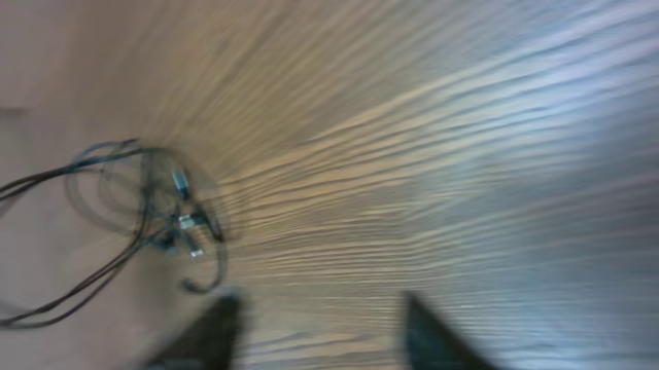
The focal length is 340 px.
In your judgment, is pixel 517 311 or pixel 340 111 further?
pixel 340 111

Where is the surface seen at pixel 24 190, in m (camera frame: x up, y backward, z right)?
(-0.018, -0.825, -0.754)

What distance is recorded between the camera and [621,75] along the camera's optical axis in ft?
0.485

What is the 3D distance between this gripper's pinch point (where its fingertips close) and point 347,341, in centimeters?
20.8

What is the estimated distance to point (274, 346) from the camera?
34.1cm

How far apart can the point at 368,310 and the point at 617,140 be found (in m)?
0.189

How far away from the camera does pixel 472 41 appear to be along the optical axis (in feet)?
0.601

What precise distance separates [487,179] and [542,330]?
8.9cm

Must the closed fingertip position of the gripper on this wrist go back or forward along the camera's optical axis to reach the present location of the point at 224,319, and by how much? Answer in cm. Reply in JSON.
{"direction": "back", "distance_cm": 1.9}

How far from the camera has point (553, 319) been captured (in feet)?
0.589

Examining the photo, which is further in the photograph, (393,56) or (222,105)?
(222,105)

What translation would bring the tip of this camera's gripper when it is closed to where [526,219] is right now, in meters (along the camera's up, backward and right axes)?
(0.015, -0.086, 0.109)

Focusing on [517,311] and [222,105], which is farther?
[222,105]

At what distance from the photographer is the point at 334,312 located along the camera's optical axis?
281 millimetres

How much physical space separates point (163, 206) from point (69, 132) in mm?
370

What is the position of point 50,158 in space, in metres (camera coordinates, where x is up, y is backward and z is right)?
(0.056, -0.753, -0.628)

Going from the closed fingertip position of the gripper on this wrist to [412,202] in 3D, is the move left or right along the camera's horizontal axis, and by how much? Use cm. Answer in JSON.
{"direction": "right", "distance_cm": 5.7}

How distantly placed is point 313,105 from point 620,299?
0.216 meters

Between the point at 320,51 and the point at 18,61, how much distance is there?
73.8cm

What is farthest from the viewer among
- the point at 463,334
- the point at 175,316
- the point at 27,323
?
the point at 27,323

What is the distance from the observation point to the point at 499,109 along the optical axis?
180 mm

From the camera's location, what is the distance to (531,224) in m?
0.179

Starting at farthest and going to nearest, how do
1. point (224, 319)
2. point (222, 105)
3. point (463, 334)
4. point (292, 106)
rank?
point (222, 105) > point (292, 106) > point (463, 334) > point (224, 319)

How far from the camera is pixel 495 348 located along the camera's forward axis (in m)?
0.202

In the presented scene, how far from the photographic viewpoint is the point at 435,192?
210 mm

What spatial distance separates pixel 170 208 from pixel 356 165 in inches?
11.63

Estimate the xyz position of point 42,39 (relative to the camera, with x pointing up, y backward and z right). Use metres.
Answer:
(0.265, -0.608, -0.521)
